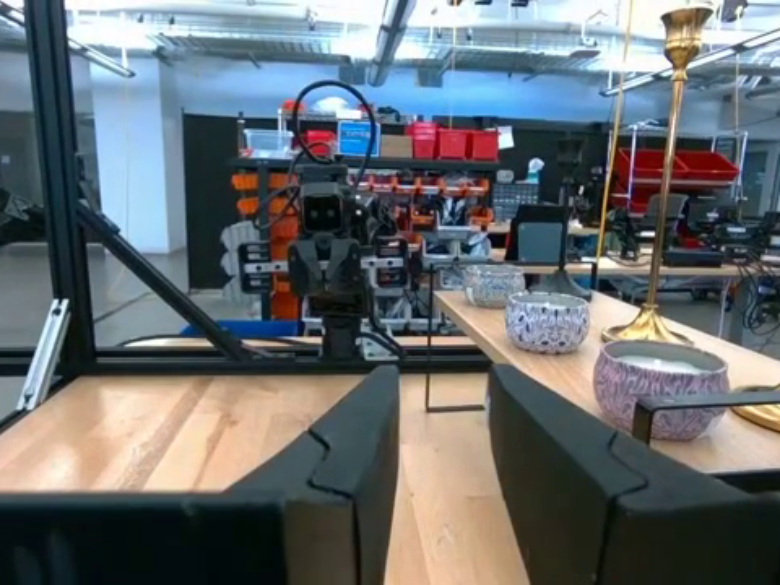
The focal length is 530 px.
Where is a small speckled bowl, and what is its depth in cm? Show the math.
Position in the image: (494, 281)
Edges: (463, 286), (524, 286)
Size in pixels = 524 - 463 = 61 px
Physical size ≈ 5.9 cm
Distance from the camera = focal length · physical size / size in pixels = 530 · 5.9 / 61 = 51.3 cm
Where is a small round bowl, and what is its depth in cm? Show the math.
Position in the image: (545, 316)
Edges: (506, 323), (589, 323)
Size in pixels = 589 - 506 = 83 px
Physical size ≈ 5.9 cm
Distance from the camera = focal length · physical size / size in pixels = 530 · 5.9 / 83 = 37.7 cm
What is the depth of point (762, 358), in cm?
38.2
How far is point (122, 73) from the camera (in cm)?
478.0
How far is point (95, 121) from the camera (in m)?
4.864
